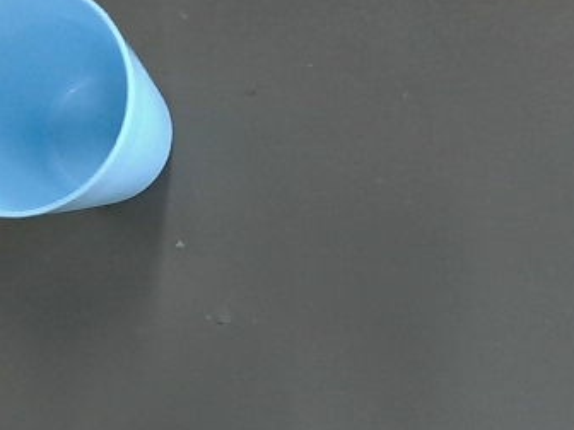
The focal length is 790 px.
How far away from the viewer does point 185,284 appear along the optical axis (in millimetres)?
324

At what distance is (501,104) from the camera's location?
1.023 feet

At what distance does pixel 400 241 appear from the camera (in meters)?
0.314

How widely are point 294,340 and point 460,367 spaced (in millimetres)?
66

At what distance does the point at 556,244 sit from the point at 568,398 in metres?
0.059

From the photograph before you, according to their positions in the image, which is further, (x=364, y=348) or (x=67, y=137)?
(x=67, y=137)

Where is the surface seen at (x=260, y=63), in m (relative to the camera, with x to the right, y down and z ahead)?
(-0.011, -0.063, 0.326)

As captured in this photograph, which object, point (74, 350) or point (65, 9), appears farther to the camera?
point (74, 350)

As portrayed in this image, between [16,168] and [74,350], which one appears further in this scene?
[74,350]

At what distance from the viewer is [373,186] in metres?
0.316

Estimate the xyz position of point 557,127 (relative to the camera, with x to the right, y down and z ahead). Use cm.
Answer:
(10.7, -3.5, 30.8)

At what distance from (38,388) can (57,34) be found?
14.4cm

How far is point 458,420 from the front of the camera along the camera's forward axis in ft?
1.005

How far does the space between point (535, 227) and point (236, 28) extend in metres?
0.146

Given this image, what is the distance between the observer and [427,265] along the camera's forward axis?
1.022ft

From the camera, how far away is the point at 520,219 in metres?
0.308

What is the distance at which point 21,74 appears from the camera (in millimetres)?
305

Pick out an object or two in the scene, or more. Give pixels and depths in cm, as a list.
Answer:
- blue cup [35, 101]: 32.2 cm
